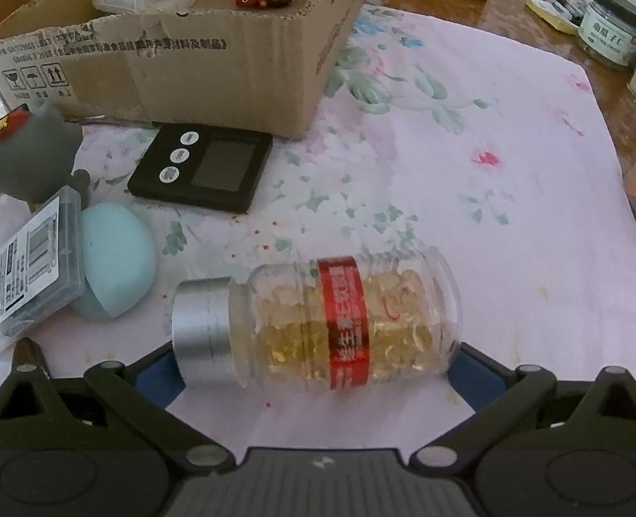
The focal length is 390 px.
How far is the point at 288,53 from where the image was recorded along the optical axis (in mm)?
157

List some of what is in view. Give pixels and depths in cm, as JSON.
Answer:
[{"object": "dining table", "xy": [518, 66], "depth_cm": 26.8}, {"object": "pink flower cloth", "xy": [468, 166], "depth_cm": 20.5}, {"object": "pink floral cloth", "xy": [494, 218], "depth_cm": 18.7}]

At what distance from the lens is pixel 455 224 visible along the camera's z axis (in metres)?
0.185

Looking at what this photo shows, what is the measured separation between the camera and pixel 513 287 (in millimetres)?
167

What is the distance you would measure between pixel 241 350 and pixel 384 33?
0.929 ft

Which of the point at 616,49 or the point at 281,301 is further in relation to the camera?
the point at 616,49

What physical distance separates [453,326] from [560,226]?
122 millimetres

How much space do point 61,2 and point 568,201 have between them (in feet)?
1.380

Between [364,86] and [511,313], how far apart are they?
17.0 cm

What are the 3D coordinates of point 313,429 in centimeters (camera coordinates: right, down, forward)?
(-0.2, 6.4, 13.7)

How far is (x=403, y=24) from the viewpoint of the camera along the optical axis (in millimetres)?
291

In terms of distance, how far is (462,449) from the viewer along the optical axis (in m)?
0.058

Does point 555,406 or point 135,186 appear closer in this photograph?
point 555,406

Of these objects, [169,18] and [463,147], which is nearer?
[169,18]

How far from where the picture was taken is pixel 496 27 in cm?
31.2

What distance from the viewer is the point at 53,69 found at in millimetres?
180

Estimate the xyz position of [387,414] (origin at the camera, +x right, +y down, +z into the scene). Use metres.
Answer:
(0.026, 0.060, 0.140)

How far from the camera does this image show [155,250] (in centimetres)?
16.3
